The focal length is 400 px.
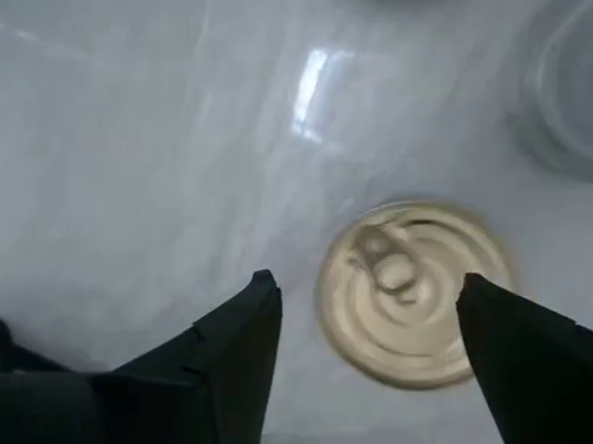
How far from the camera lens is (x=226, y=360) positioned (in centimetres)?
6.7

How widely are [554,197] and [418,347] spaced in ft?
0.352

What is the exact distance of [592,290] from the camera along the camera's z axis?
19.1 cm

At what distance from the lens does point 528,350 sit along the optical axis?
0.069 meters

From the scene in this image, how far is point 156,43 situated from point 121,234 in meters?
0.116

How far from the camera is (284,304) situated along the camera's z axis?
9.45 inches

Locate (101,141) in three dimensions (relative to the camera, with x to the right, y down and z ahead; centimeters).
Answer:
(-11.6, -4.8, 25.0)

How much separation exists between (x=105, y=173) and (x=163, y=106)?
58 mm

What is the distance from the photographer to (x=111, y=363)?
0.285 m

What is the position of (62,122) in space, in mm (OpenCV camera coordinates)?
(-141, -60, 255)

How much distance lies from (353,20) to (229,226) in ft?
0.427

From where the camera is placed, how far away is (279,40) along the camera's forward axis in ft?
0.684

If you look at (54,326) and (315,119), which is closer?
(315,119)

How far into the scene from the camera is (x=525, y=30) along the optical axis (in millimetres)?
176

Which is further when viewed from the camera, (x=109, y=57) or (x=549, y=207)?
(x=109, y=57)

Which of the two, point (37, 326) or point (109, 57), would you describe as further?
point (37, 326)

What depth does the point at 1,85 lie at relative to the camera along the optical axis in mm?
260

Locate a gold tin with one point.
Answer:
(412, 294)
